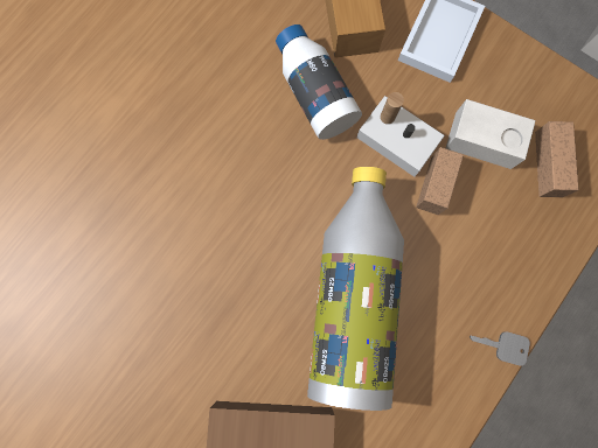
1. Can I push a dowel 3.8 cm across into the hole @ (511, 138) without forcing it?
no
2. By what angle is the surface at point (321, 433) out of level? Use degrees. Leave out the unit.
0
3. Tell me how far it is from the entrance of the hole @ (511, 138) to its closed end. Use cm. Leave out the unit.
0.4
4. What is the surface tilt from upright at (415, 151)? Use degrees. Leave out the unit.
90
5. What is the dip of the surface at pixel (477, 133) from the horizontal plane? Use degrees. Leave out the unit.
0
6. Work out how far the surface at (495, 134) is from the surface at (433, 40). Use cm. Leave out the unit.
12.3
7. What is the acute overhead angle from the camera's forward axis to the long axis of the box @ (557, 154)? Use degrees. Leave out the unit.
0
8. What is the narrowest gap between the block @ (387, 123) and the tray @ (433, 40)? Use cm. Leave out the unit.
5.1
